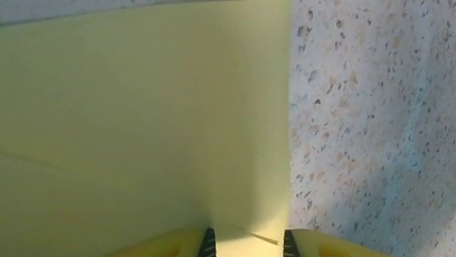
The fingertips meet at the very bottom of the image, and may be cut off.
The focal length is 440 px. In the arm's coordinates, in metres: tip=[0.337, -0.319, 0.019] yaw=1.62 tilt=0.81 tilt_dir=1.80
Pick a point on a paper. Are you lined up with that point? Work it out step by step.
Paper: pixel (136, 121)
Going straight down, the gripper lands at: (225, 234)
Gap right in the image: about -0.019 m
Gap up in the image: about 0.034 m
Image right, in the arm's axes = (cos(yaw), sin(yaw)) = (cos(1.62), sin(1.62)) = (-0.049, 0.999)
Image up, in the arm's axes = (-sin(yaw), cos(yaw)) = (-0.999, -0.049)
Move = gap right * image right + gap up * image up = -0.019 * (-0.049, 0.999) + 0.034 * (-0.999, -0.049) = (-0.033, -0.021) m
Goal = tip + move = (0.337, -0.319) + (-0.033, -0.021) = (0.304, -0.340) m
Length of the move = sqrt((-0.033)^2 + (-0.021)^2) = 0.039 m
Lined up (within 0.02 m)? 0.039 >= 0.02, so no
